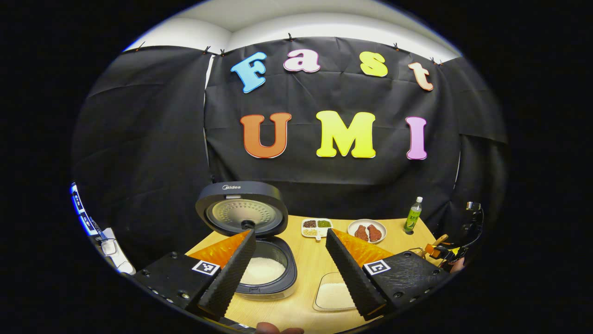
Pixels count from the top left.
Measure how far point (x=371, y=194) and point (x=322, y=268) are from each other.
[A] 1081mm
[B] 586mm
B
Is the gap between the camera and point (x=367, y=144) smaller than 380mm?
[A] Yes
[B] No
B
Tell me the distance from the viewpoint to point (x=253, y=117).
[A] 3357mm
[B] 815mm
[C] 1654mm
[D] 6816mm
B
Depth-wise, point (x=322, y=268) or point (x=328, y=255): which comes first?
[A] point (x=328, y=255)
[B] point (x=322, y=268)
B
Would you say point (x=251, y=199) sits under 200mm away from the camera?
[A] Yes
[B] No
B
